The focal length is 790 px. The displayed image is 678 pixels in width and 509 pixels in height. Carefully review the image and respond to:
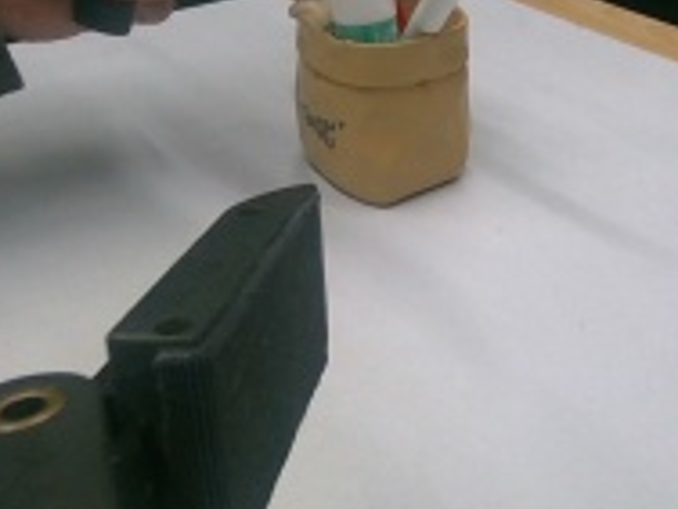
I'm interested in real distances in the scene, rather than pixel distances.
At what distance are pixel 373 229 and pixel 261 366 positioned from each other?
0.859ft

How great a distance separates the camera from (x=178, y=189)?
376 millimetres

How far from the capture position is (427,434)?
9.66 inches

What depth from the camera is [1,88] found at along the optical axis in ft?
1.099

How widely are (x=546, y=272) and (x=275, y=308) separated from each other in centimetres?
23.9

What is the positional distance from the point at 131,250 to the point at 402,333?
123mm

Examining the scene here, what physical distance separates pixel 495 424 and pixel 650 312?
8.0cm

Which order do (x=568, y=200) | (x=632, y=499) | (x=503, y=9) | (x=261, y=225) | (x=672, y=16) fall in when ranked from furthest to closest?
(x=672, y=16) → (x=503, y=9) → (x=568, y=200) → (x=632, y=499) → (x=261, y=225)

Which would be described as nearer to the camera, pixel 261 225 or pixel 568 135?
pixel 261 225

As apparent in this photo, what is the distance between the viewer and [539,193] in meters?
0.352

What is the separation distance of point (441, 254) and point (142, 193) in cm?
14.3

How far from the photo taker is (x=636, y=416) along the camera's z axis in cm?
24.0

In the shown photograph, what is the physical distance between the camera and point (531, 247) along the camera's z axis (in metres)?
0.318

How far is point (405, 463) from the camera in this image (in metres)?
0.237

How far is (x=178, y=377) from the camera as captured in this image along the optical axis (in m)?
0.067

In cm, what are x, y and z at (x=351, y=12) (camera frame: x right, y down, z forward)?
(0.5, -9.6, 30.8)

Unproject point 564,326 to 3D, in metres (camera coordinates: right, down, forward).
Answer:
(0.082, 0.026, 0.277)

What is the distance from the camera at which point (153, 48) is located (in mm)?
519

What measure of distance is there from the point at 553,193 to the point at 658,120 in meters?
0.099

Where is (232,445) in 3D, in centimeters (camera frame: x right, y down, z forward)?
(-0.9, 1.6, 7.2)

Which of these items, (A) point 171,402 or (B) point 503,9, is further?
(B) point 503,9

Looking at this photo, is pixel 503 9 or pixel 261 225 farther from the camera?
pixel 503 9

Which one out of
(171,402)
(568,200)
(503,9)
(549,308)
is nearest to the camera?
(171,402)
